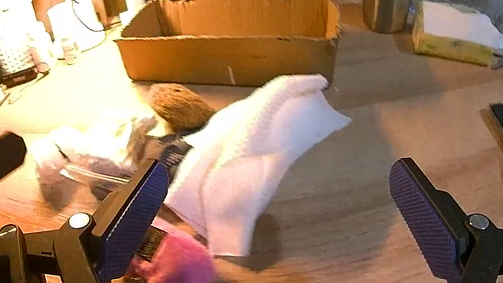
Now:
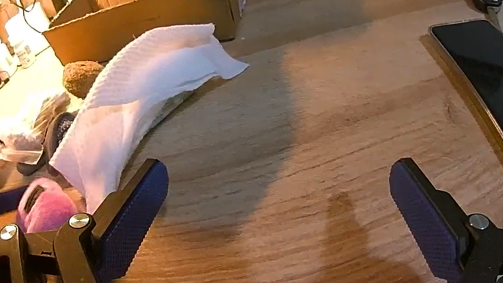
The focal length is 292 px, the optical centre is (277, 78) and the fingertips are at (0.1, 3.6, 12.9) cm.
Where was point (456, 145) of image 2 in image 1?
out of view
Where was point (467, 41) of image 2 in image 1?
out of view
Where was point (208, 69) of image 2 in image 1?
[331, 124]
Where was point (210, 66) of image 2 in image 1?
[332, 121]
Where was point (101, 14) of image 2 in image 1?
[202, 41]
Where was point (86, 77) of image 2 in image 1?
[189, 107]
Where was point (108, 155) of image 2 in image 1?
[248, 200]
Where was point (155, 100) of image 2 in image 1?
[296, 152]
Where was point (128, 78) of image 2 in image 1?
[269, 128]
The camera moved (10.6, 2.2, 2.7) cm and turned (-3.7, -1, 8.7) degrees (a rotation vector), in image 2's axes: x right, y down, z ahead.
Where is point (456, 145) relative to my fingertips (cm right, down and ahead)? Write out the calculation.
Same point in image 1: out of view, so can't triangulate
Depth by eye ≈ 15.3 cm
Right of the camera ≈ 11.1 cm
Down from the camera ≈ 4.2 cm
From the fingertips = (right, down, depth) − fingertips = (11.1, 4.2, 15.3) − (0.1, 3.6, 12.9) = (11.0, 0.6, 2.4) cm
If I closed now, would that point be between the fingertips? no
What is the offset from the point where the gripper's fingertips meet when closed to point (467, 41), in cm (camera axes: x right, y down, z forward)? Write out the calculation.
Same point in image 1: out of view, so can't triangulate
Depth by eye ≈ 20.7 cm
Right of the camera ≈ 16.0 cm
Down from the camera ≈ -3.1 cm
From the fingertips = (right, down, depth) − fingertips = (16.0, -3.1, 20.7) − (0.1, 3.6, 12.9) = (15.9, -6.7, 7.8) cm
If I closed now, would that point be between the fingertips? no
